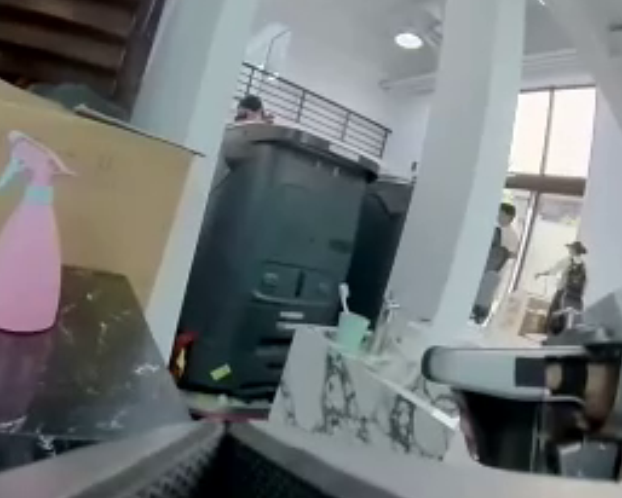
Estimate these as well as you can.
Seen from the camera, pixel column 197, row 47 lies at a depth of 39.0 inches.
The Euclidean distance from pixel column 136, row 305 to the pink spray bottle at column 27, row 252 measures 8.7 inches.
The pink spray bottle at column 27, row 252 lies at roughly 11.6 inches from the camera.
Measured from the camera, pixel column 267, row 358 is 48.4 inches away.
Depth-wise, of pixel column 284, row 296 and pixel column 136, row 305, the nearer is pixel column 136, row 305.
The distance of pixel column 197, row 47 from pixel column 381, row 407 is about 42.4 inches.
The estimated depth of pixel column 286, row 68 from the camera is 228.6 inches.
The camera is separated from pixel column 381, row 407 by 25.8 inches.
